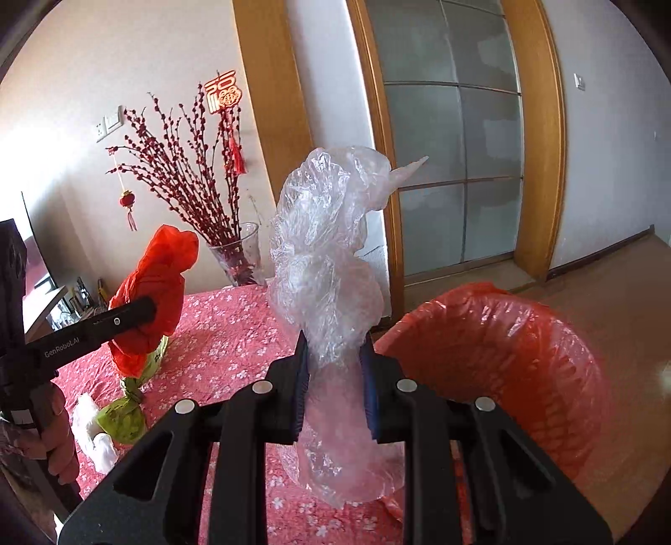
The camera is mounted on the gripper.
which one closer to camera, point [423, 213] or point [282, 342]? Answer in a sentence.
Point [282, 342] is nearer the lens.
Calculate the distance from point [545, 277] to the orange-lined bin at [503, 348]. Answer in inches. Tell me briefly. Don't guess: give unknown if it isn't shown.
Roughly 53.4 in.
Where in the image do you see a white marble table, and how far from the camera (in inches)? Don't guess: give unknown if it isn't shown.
unknown
